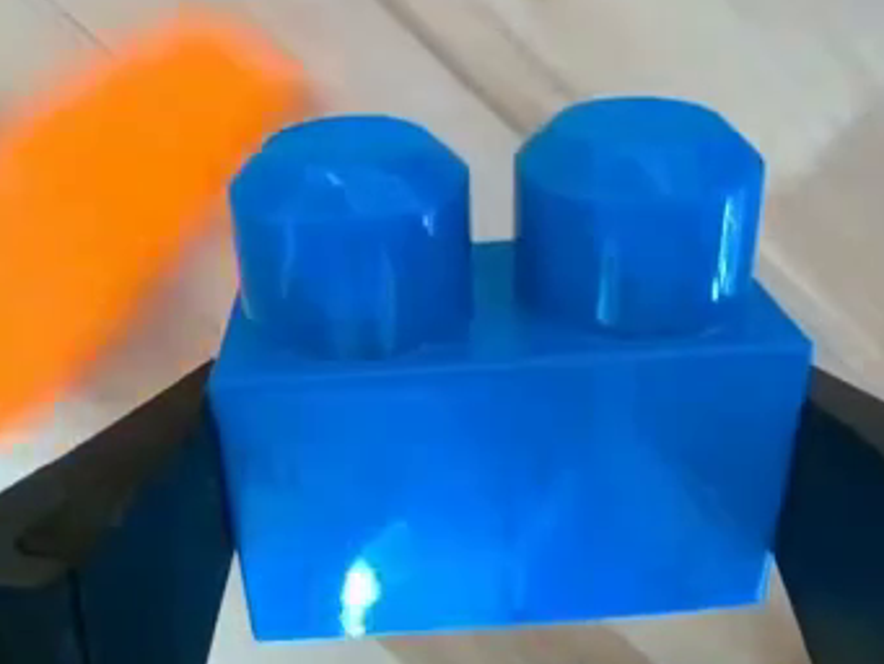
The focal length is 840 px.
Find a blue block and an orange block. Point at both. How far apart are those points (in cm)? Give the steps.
Blue block: at (509, 405), depth ≈ 8.6 cm
Orange block: at (3, 258), depth ≈ 17.7 cm
Difference in the image plane ≈ 9.6 cm
Depth difference = 17.7 - 8.6 = 9.1 cm
Distance = sqrt(difference in the image plane^2 + depth difference^2) = sqrt(9.6^2 + 9.1^2) = 13.2 cm
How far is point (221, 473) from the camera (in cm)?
9.1
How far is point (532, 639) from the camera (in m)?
0.204
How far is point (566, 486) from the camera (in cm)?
9.0
